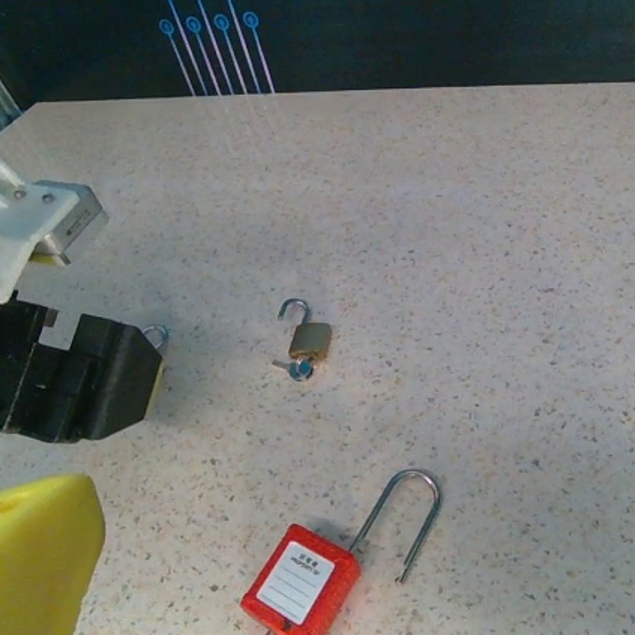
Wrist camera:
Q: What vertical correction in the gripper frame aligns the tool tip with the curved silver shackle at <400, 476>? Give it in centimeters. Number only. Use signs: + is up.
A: -16.3
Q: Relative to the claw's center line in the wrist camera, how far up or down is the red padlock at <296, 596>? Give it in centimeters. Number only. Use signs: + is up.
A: -17.8
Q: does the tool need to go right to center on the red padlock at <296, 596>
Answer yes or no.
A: no
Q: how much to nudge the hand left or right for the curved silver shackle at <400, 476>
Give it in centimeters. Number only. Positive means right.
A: +0.8
